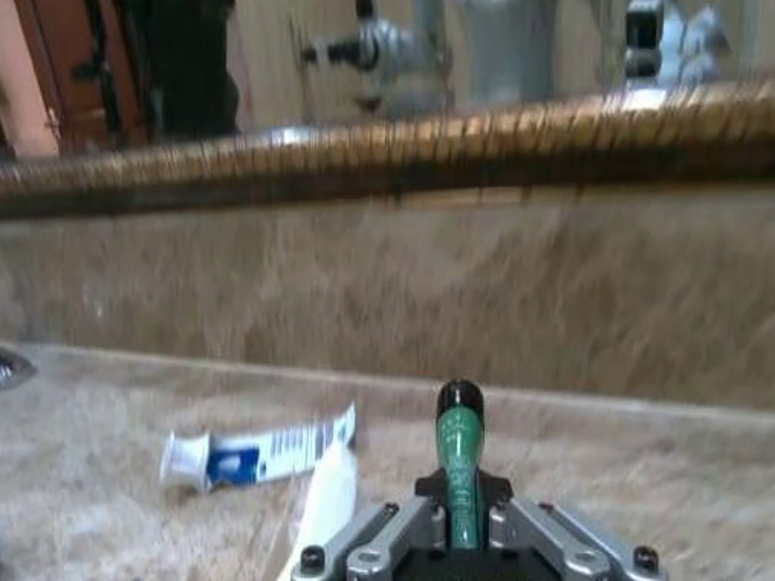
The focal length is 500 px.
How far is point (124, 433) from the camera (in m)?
0.465
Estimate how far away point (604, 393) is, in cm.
40.1
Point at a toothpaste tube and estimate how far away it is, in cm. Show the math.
Location: (205, 462)
Edge pixels: (161, 468), (351, 436)
Apparent size = sqrt((351 - 161)^2 + (468 - 436)^2) = 193 px
True size ≈ 14.0 cm
Distance = focal length * true size / apparent size = 500 * 14.0 / 193 = 36.3 cm
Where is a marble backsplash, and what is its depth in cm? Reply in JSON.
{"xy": [722, 297], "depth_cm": 34.9}
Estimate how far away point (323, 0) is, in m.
2.574
